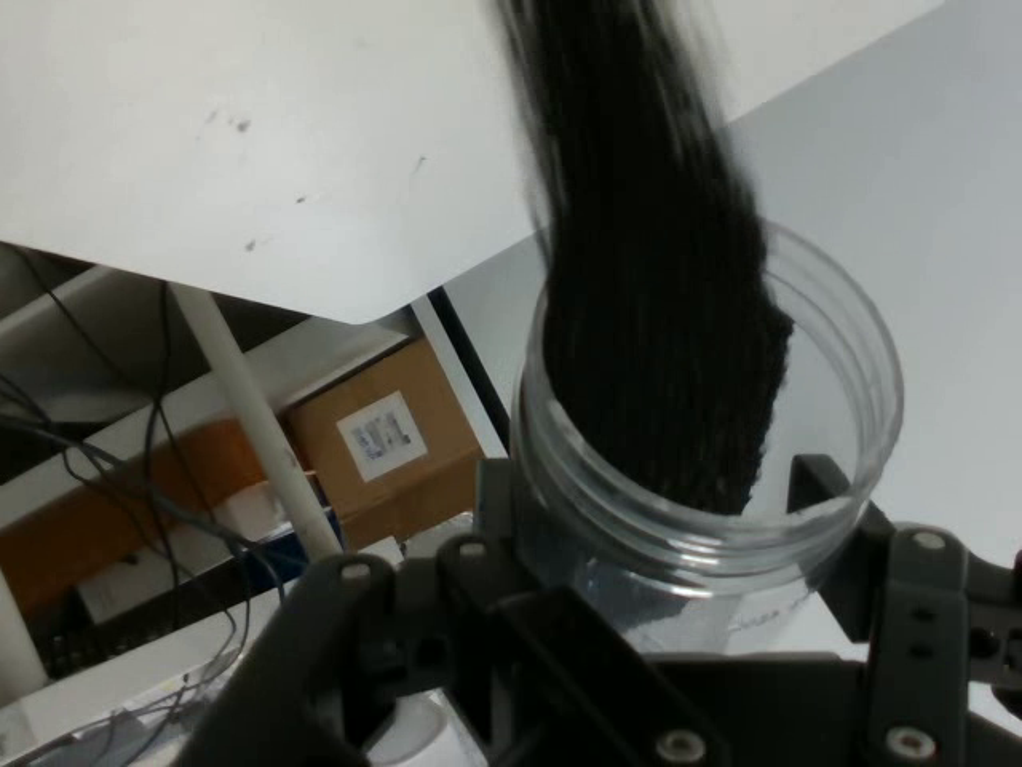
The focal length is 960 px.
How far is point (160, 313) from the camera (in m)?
1.371
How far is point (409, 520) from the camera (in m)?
1.333
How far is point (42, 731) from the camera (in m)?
0.739
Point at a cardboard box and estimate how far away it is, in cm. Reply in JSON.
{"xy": [388, 443], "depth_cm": 133.7}
